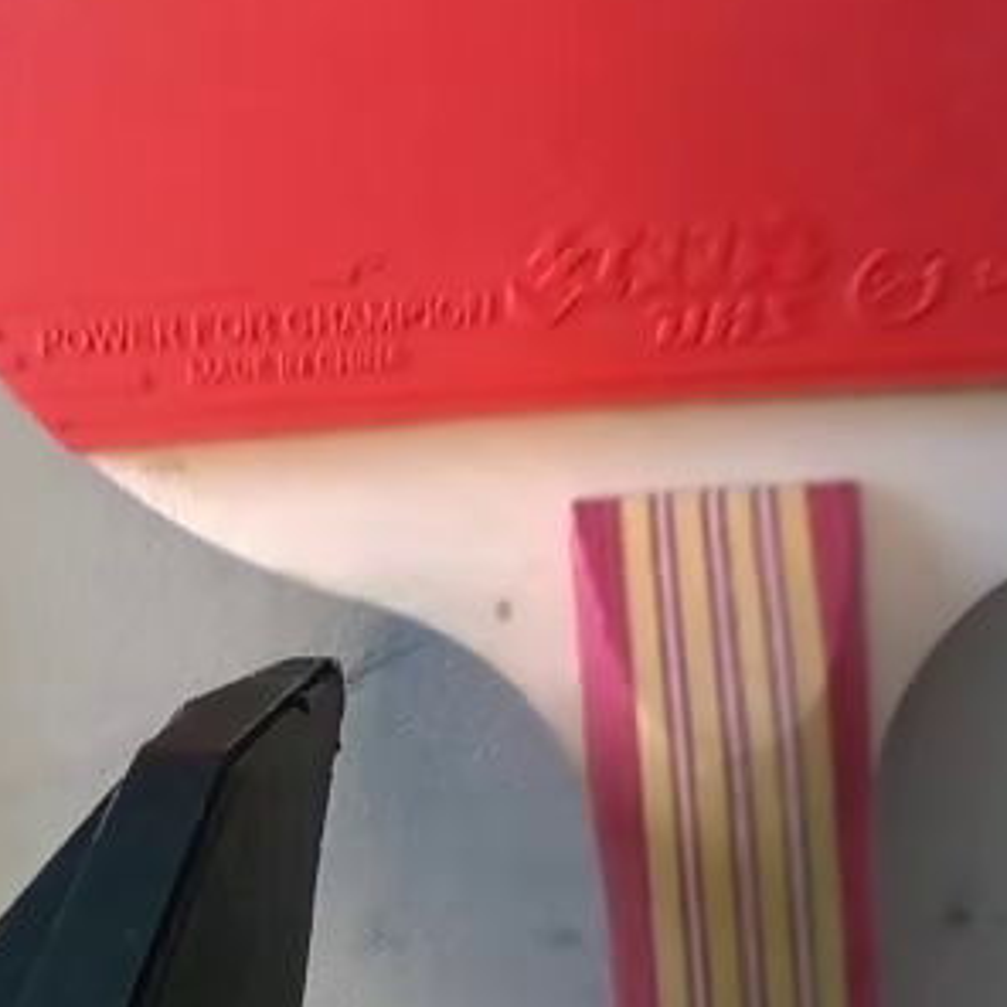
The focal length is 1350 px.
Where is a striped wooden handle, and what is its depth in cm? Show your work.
Position in the image: (722, 593)
Endpoints: (606, 878), (871, 862)
Span in pixels = √((871 - 606)² + (878 - 862)²) = 265 px
True span ≈ 2.1 cm
Depth = focal length · true span / span in pixels = 1350 · 2.1 / 265 = 10.7 cm
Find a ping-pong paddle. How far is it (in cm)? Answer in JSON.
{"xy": [314, 151], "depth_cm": 10.3}
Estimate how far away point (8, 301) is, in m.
0.105
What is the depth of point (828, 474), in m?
0.105
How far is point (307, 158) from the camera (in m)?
0.103
